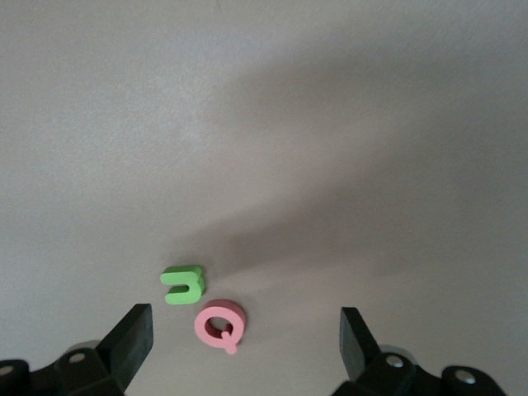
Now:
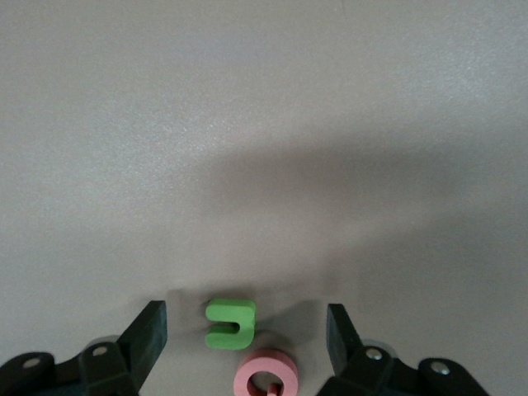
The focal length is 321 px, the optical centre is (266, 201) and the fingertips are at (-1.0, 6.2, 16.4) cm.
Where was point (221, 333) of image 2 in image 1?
[175, 293]
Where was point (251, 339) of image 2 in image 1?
[200, 295]
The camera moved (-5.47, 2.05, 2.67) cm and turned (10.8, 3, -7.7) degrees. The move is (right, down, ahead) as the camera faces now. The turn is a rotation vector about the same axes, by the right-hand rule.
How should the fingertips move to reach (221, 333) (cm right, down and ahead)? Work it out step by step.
In image 1: (175, 293)
Lens distortion: small
With the camera's turn undone = (175, 293) rotated by (-10.8, -3, 7.7) degrees = (132, 349)
Shift in x = 132 - 221 = -89 px
Pixels from centre = 132 - 266 = -134 px
Depth = (focal length × move right - pixels from centre × move ahead) / shift = (321 × (-5.47) - (-134) × 2.67) / (-89) = (-1755.87 - (-357.78)) / (-89) = -1398.09 / (-89) = 15.7 cm
Right of the camera = (x - centre x) × depth / focal length = (221 - 266) × 15.7 / 321 = -2.2 cm
Down from the camera = (y - centre y) × depth / focal length = (333 - 201) × 15.7 / 321 = 6.5 cm
From the fingertips = (right, down, depth) - fingertips = (-2.2, 6.5, 15.7) - (-1.0, 6.2, 16.4) = (-1.2, 0.3, -0.7) cm
Between the fingers? yes
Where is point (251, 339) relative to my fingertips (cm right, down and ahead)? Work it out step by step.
In image 1: (200, 295)
Lens distortion: small
With the camera's turn undone = (200, 295) rotated by (-10.8, -3, 7.7) degrees = (159, 355)
Shift in x = 159 - 251 = -92 px
Pixels from centre = 159 - 266 = -107 px
Depth = (focal length × move right - pixels from centre × move ahead) / shift = (321 × (-5.47) - (-107) × 2.67) / (-92) = (-1755.87 - (-285.69)) / (-92) = -1470.18 / (-92) = 16.0 cm
Right of the camera = (x - centre x) × depth / focal length = (251 - 266) × 16.0 / 321 = -0.7 cm
Down from the camera = (y - centre y) × depth / focal length = (339 - 201) × 16.0 / 321 = 6.9 cm
From the fingertips = (right, down, depth) - fingertips = (-0.7, 6.9, 16.0) - (-1.0, 6.2, 16.4) = (0.3, 0.7, -0.4) cm
Between the fingers? yes
